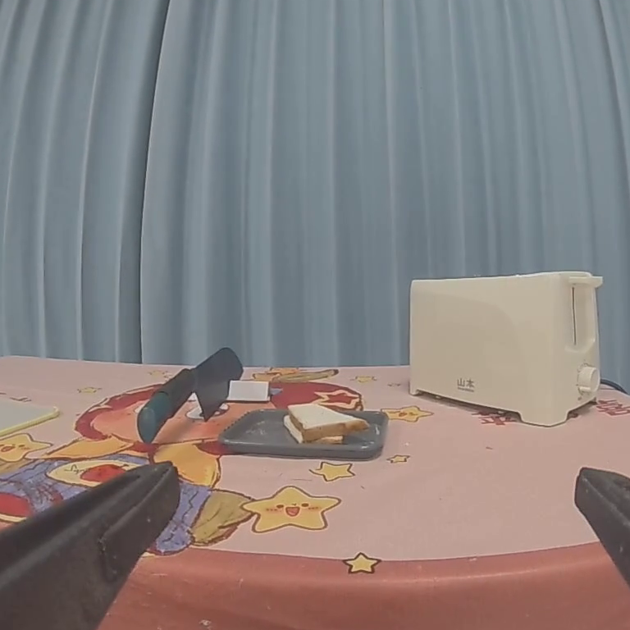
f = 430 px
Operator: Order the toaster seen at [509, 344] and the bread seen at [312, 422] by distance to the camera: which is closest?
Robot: The bread
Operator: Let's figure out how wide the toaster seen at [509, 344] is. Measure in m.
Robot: ~0.149 m
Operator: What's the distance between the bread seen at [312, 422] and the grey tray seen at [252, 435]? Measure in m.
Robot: ~0.065 m
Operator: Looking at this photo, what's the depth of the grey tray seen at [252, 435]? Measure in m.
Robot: ~0.392 m
